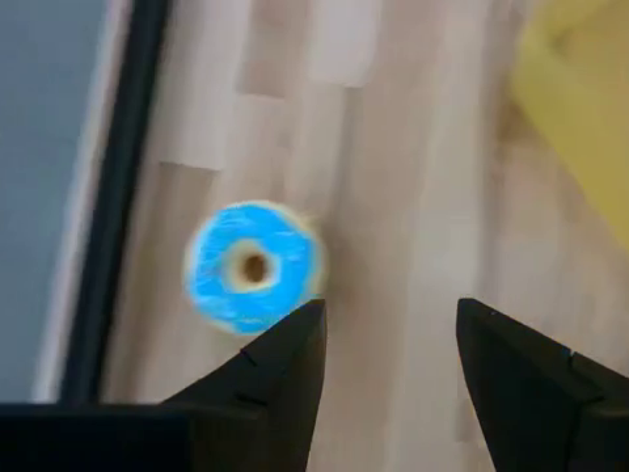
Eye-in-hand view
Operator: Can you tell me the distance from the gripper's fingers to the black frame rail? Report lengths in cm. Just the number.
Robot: 22.8
